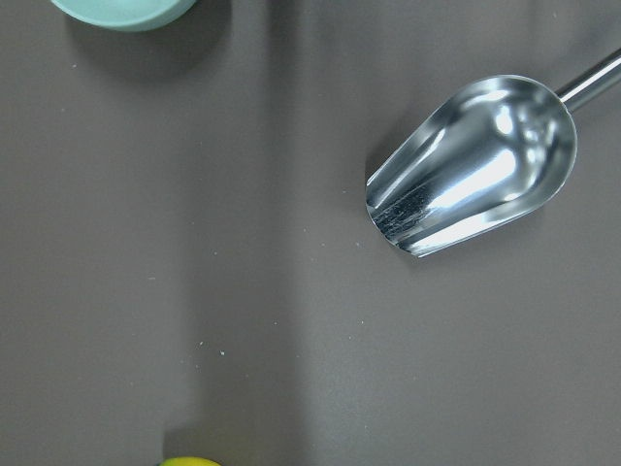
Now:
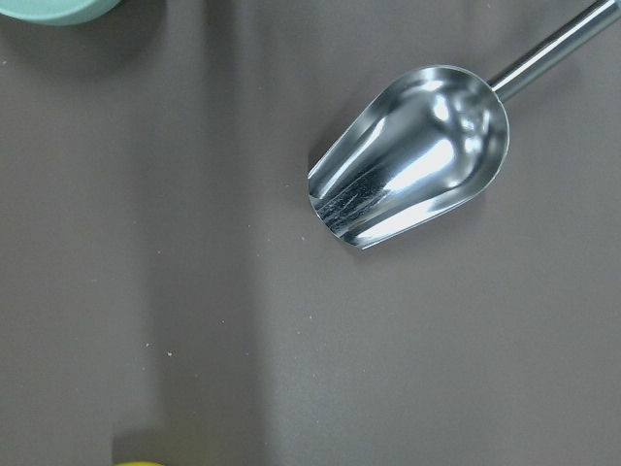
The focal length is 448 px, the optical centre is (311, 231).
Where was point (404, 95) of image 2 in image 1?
[466, 105]
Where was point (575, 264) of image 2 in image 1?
out of view
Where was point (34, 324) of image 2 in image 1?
[94, 319]
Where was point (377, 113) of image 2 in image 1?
[439, 122]
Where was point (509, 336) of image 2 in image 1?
[565, 350]
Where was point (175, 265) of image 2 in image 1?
[231, 266]
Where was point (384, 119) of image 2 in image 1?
[445, 129]
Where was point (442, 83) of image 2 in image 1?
[507, 93]
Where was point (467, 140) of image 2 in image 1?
[530, 151]
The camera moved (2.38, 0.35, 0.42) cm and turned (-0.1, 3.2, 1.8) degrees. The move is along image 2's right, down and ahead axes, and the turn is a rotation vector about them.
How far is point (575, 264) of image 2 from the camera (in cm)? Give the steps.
Match in image 1: out of view, so can't triangulate
Estimated depth ≈ 35.1 cm
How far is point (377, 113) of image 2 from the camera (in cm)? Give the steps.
Match in image 1: (439, 122)
Lens distortion: small
With the camera's turn undone = (439, 122) rotated by (0.1, -3.2, -1.8) degrees = (409, 119)
Parallax in x = 409 - 377 = 32 px
Pixels from centre = 409 - 311 = 98 px
Depth = (focal length × move right - pixels from centre × move ahead) / parallax = (448 × 2.38 - 98 × 0.42) / 32 = (1066.24 - 41.16) / 32 = 1025.08 / 32 = 32.0 cm
